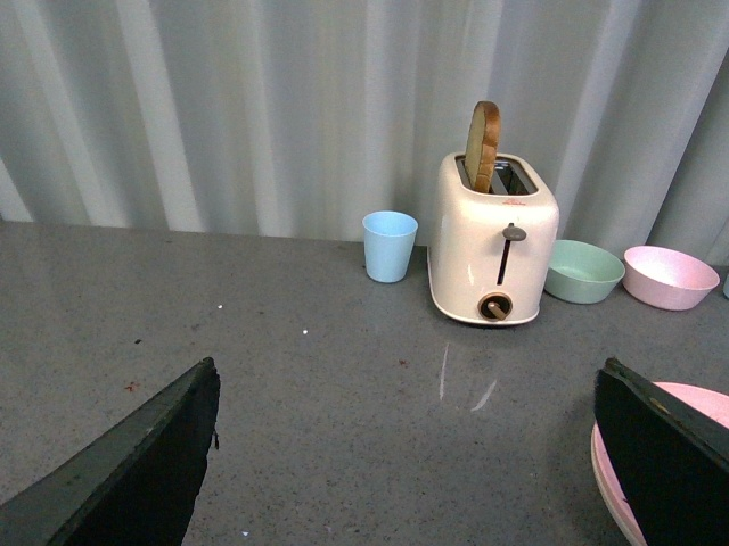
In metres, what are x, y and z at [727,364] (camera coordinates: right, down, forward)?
(0.423, 0.099, 0.525)

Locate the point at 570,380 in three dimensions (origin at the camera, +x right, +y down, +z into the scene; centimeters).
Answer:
(22.5, 11.0, 49.5)

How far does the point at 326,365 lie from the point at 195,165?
1.376 ft

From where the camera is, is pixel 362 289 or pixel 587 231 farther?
pixel 587 231

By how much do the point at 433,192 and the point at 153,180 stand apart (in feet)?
1.521

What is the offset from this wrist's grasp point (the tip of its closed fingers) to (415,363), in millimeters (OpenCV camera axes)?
(49, 73, 410)

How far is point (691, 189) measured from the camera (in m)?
0.680

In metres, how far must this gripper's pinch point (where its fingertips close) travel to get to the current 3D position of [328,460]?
0.331

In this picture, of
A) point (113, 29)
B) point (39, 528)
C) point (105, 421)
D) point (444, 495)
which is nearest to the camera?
point (39, 528)

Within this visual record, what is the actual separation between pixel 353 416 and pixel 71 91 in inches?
24.49

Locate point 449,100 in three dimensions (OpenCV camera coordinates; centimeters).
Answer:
(12.0, -25.2, 63.6)

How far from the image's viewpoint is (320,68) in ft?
2.093

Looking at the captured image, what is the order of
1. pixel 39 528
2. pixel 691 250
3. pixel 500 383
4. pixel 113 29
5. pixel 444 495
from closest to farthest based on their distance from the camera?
pixel 39 528 < pixel 444 495 < pixel 500 383 < pixel 113 29 < pixel 691 250

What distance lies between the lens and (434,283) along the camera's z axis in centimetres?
59.9

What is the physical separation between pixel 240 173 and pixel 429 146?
11.97 inches

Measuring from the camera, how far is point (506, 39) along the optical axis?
1.932ft

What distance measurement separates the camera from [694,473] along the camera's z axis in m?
0.073

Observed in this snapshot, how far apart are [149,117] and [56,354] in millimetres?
369

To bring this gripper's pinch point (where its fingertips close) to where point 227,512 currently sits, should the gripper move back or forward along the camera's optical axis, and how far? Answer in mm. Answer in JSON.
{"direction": "forward", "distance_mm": 254}

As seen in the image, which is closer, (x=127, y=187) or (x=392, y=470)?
(x=392, y=470)

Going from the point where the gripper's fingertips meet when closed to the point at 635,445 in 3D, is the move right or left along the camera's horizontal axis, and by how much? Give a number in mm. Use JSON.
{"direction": "right", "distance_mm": 43}

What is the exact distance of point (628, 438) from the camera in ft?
0.288

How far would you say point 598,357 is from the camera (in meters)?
0.530

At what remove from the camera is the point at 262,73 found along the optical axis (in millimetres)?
627

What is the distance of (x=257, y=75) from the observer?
0.628m

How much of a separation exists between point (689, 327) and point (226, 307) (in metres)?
0.604
